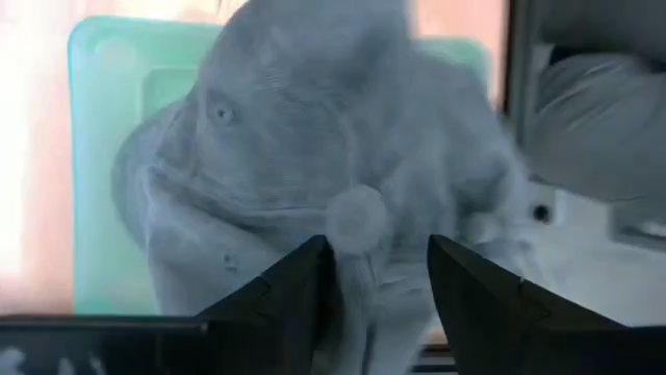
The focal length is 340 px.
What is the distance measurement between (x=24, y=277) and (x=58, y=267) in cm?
2.6

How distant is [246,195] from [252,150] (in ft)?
0.054

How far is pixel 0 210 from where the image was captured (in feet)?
0.827

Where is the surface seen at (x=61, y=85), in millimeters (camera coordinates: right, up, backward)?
(-205, 78, -249)

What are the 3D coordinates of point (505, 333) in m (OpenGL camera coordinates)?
(0.028, -0.024, -0.056)

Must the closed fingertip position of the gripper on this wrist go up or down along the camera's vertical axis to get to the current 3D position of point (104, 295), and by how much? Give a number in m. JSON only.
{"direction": "down", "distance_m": 0.064}

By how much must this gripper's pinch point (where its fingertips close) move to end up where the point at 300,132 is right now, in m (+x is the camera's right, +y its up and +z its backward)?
(-0.023, 0.040, -0.011)

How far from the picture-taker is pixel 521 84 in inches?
11.07

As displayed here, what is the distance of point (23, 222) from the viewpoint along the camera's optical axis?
254mm

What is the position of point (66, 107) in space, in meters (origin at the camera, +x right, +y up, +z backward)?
(-0.203, 0.062, -0.251)

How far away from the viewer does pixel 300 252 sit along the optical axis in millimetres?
88

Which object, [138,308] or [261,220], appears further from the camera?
[138,308]

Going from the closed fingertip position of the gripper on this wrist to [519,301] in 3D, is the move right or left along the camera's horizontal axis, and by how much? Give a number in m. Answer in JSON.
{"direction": "right", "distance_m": 0.025}

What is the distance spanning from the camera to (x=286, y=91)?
119mm

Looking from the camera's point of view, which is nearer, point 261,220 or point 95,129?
point 261,220

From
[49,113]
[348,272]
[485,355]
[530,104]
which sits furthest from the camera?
[530,104]

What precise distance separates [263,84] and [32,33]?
0.246 m

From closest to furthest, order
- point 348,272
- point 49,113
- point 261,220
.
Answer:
point 348,272, point 261,220, point 49,113

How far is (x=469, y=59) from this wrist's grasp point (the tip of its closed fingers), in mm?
234

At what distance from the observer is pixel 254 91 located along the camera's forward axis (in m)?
0.120

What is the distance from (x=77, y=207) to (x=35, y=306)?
84mm

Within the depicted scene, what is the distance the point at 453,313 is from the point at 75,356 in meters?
0.066

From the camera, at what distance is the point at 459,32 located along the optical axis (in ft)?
0.902

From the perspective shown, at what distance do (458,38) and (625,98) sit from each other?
1.076 feet

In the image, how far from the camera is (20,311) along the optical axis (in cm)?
25.8

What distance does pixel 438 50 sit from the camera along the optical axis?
0.274 meters

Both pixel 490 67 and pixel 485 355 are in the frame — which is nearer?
pixel 485 355
